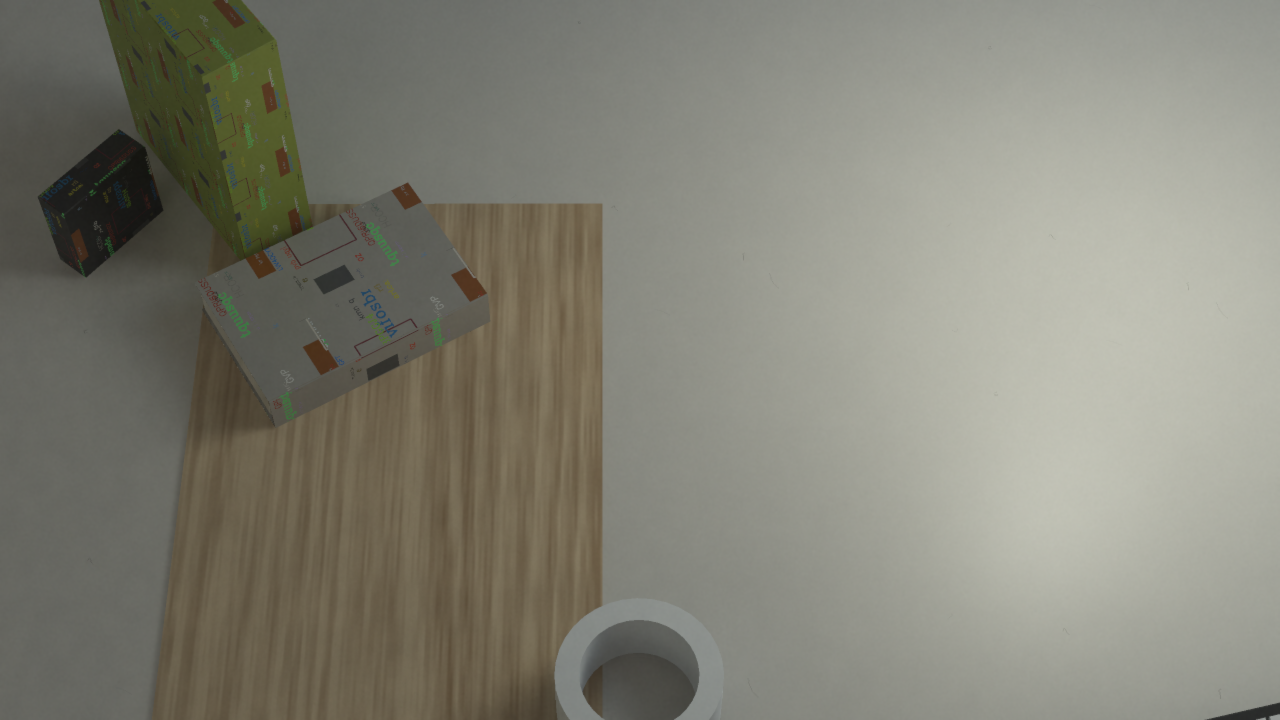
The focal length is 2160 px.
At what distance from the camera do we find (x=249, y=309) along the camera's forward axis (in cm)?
153.3

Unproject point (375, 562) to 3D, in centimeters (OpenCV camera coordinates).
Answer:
(-17.9, 13.7, 146.1)

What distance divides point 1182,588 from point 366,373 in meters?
0.582

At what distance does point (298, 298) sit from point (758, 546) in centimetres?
37.2

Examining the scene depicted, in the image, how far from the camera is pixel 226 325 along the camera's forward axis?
1.526 m

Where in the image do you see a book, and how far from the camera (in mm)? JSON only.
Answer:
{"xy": [343, 303], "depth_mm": 1537}

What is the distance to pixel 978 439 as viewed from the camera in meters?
1.521

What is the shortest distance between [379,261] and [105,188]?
0.665 ft

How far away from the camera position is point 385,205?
1586 millimetres

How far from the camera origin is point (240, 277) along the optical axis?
1.549 meters

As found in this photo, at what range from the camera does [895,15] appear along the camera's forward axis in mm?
1741

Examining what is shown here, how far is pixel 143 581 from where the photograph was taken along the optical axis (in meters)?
1.453

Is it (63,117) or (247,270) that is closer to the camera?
(247,270)

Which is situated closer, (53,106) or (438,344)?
(438,344)

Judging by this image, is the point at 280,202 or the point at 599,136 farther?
the point at 599,136

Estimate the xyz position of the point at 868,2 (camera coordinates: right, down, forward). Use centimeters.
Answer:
(18.5, -28.9, 174.9)

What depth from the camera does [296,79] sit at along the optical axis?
169.9 cm

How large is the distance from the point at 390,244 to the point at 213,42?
0.693ft
